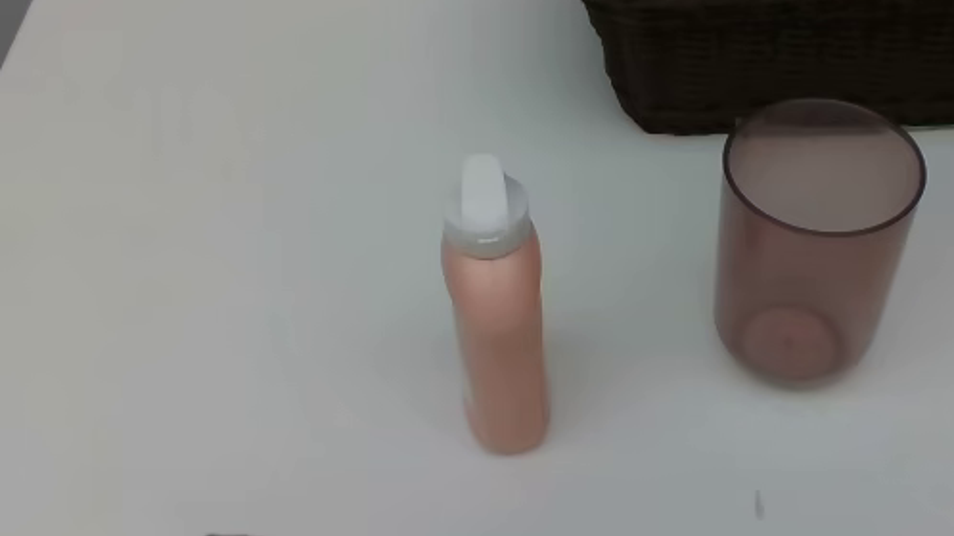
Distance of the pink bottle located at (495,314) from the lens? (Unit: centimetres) 38.1 centimetres.
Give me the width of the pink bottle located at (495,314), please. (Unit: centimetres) 2.9 centimetres.
